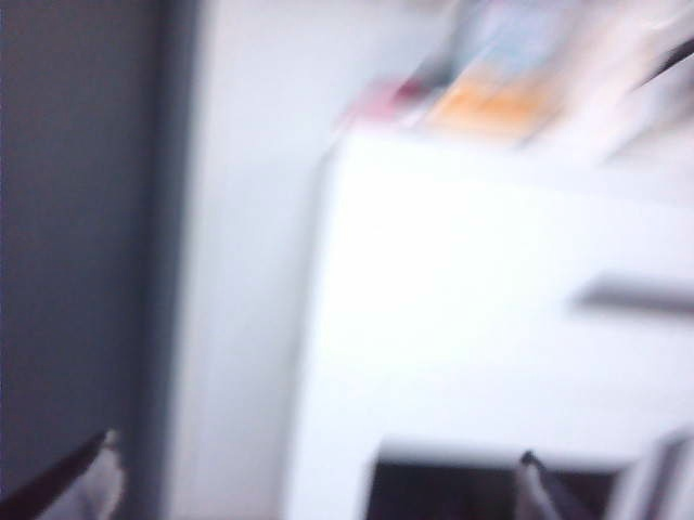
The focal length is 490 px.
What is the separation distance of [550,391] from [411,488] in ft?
0.528

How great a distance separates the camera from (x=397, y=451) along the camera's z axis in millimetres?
460

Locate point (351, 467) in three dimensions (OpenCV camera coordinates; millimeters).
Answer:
(-4, 192, 459)

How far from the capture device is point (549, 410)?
0.461m

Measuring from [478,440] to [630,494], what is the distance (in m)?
0.173

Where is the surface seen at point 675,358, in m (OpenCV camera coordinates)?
(0.295, 0.090, 0.458)

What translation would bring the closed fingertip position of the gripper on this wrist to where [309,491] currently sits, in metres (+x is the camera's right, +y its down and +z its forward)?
(-0.034, 0.177, 0.366)

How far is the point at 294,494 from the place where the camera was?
18.11 inches

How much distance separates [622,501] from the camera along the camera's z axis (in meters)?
0.492

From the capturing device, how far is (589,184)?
40.8 cm

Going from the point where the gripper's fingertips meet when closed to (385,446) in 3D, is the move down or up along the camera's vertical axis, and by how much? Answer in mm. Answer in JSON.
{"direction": "down", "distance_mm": 134}

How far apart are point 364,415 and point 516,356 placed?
0.147 meters

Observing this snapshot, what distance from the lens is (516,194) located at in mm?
406

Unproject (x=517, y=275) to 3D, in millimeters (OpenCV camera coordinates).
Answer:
(139, 12, 425)

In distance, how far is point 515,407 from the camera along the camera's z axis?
45.7 cm

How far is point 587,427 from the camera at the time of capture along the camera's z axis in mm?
469

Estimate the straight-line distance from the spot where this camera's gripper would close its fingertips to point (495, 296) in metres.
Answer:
0.358

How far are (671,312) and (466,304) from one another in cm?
18.7

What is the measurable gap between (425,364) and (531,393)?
105 millimetres

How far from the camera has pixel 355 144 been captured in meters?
0.385

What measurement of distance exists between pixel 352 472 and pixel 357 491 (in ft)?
0.069
